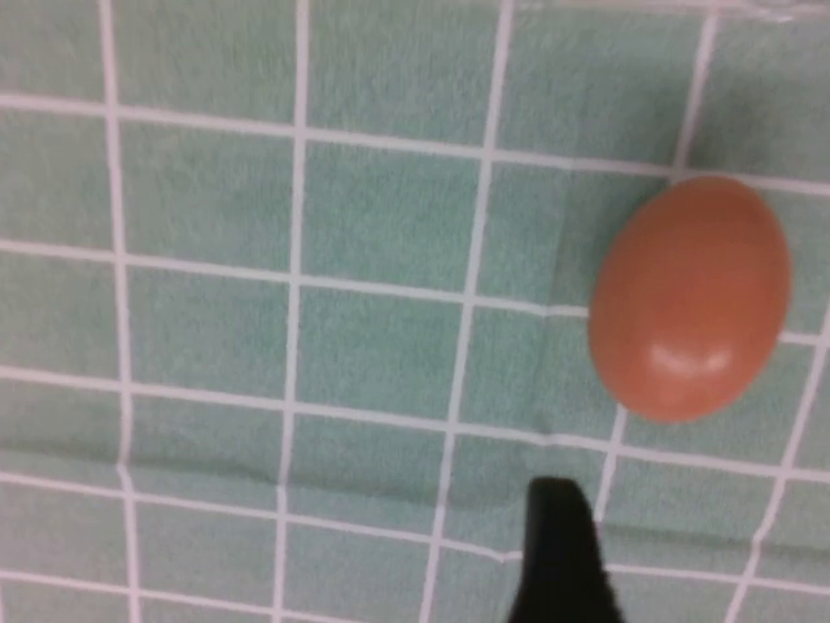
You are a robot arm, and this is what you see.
Query: What's the depth of the egg in this frame in inches? No need to be exact. Return JSON.
Result: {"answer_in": 7}
Query: teleop here, will the egg fit between the pads at 3.2 inches open? Return JSON.
Result: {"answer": true}
